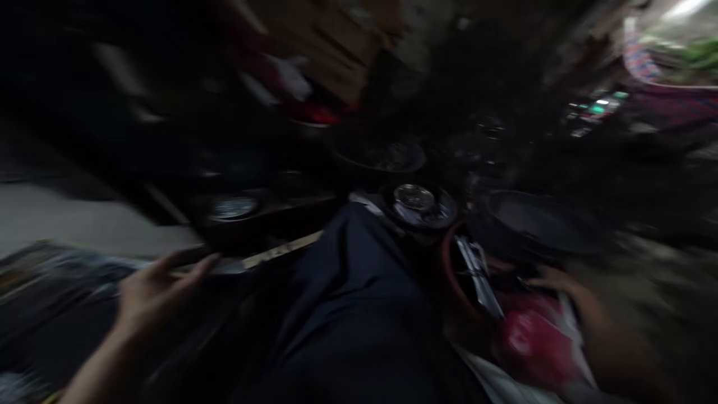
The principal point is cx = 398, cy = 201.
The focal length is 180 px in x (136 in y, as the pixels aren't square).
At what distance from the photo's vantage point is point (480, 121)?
1.269m

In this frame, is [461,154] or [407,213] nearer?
[407,213]

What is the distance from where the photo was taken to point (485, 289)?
57.8 cm

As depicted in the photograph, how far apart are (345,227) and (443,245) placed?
1.390 ft

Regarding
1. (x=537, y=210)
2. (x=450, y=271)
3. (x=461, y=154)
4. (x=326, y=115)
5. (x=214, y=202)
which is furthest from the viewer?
(x=461, y=154)

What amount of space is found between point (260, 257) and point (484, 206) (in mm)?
1000

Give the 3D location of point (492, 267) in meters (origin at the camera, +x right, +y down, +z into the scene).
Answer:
(0.359, 0.334, 0.671)

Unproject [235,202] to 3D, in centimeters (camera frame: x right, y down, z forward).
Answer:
(-67.4, 0.7, 72.7)

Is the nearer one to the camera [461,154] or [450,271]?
[450,271]

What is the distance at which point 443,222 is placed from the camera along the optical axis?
2.737 feet

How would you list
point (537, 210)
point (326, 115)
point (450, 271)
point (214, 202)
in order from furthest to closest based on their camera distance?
point (537, 210) → point (326, 115) → point (214, 202) → point (450, 271)

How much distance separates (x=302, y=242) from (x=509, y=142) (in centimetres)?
149.1

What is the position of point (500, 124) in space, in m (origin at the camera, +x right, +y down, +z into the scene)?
(0.719, -0.717, 1.231)

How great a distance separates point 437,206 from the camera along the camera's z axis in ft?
2.915

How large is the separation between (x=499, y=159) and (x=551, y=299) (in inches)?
39.40

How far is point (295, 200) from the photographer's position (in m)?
0.836

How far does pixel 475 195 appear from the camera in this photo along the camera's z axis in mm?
1058

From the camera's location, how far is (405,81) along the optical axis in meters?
1.530

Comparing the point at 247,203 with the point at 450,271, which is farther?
the point at 247,203

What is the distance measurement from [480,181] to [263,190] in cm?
115.6

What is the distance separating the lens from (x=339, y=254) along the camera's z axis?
16.51 inches

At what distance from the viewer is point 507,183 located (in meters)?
1.106

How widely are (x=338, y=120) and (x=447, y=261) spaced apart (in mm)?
929
